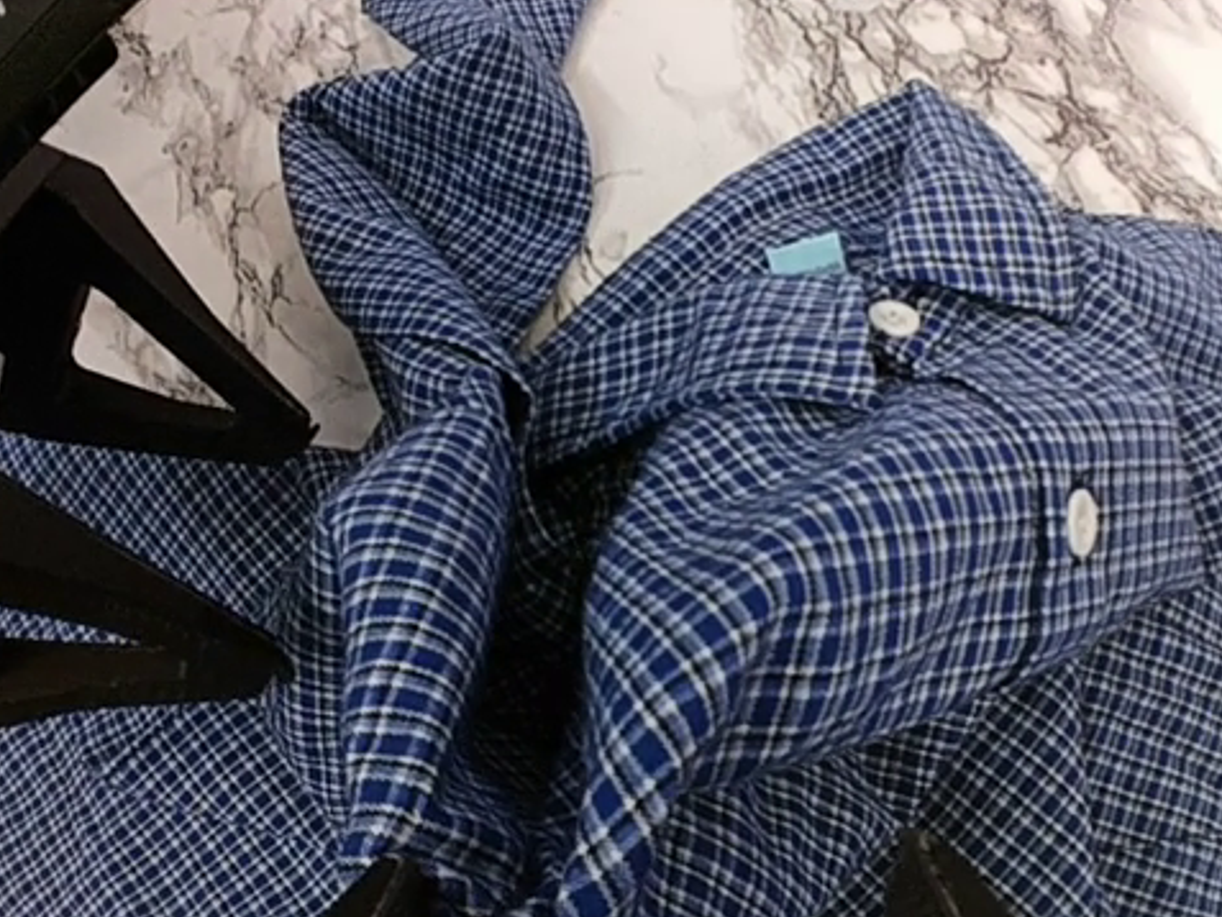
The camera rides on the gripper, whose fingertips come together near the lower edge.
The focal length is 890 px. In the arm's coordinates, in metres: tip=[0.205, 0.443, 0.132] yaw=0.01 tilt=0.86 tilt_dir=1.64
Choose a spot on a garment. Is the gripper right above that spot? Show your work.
Garment: pixel (1036, 534)
Spot straight below the gripper: (647, 899)
Error right in the picture: about 0.068 m
Error up in the picture: about 0.054 m
Picture right, in the arm's axes = (cos(yaw), sin(yaw)) = (cos(0.01), sin(0.01)) = (1.000, 0.010)
Picture up, in the arm's axes = (-sin(yaw), cos(yaw)) = (-0.010, 1.000)
Move = error right * picture right + error up * picture up = 0.068 * (1.000, 0.010) + 0.054 * (-0.010, 1.000) = (0.067, 0.055) m
Goal = tip + move = (0.205, 0.443) + (0.067, 0.055) = (0.272, 0.498) m
Length of the move = sqrt(0.067^2 + 0.055^2) = 0.087 m
Lined up (within 0.02 m)? 0.087 >= 0.02, so no
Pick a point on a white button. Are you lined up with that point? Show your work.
White button: pixel (1082, 508)
Spot straight below the gripper: (647, 899)
Error right in the picture: about 0.081 m
Error up in the picture: about 0.060 m
Picture right, in the arm's axes = (cos(yaw), sin(yaw)) = (cos(0.01), sin(0.01)) = (1.000, 0.010)
Picture up, in the arm's axes = (-sin(yaw), cos(yaw)) = (-0.010, 1.000)
Move = error right * picture right + error up * picture up = 0.081 * (1.000, 0.010) + 0.060 * (-0.010, 1.000) = (0.080, 0.061) m
Goal = tip + move = (0.205, 0.443) + (0.080, 0.061) = (0.285, 0.504) m
Length of the move = sqrt(0.080^2 + 0.061^2) = 0.101 m
Lined up (within 0.02 m)? 0.101 >= 0.02, so no
